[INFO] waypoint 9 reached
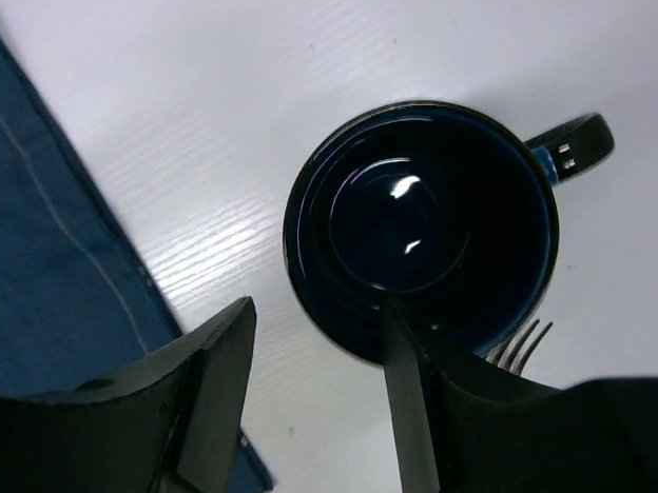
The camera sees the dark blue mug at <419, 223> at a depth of 7.9 inches.
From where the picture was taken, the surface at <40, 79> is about 9.1 inches away.
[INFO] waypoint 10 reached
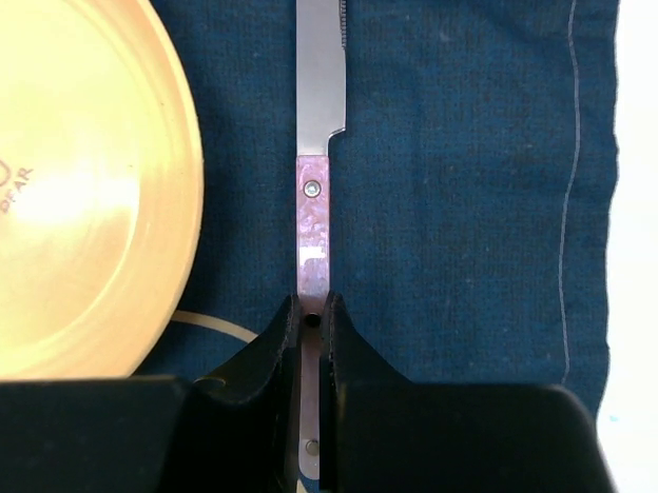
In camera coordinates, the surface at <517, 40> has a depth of 6.6 inches.
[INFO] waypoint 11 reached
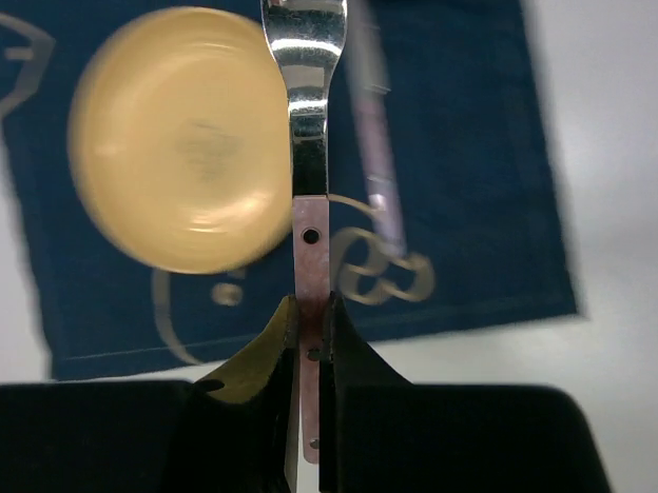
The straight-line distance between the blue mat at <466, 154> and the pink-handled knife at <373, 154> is 2.7 inches.
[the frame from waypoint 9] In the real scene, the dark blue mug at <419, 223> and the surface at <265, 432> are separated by 6.0 inches, point to point.
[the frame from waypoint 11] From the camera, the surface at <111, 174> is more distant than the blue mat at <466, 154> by 2.0 inches.
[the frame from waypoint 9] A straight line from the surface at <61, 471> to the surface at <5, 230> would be 9.9 inches long.
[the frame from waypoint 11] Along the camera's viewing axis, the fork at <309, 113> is 4.8 inches out.
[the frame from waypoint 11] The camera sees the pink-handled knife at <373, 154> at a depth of 12.5 inches.
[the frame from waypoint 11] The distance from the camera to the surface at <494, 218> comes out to 12.0 inches.
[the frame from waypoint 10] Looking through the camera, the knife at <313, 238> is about 6.0 inches away.
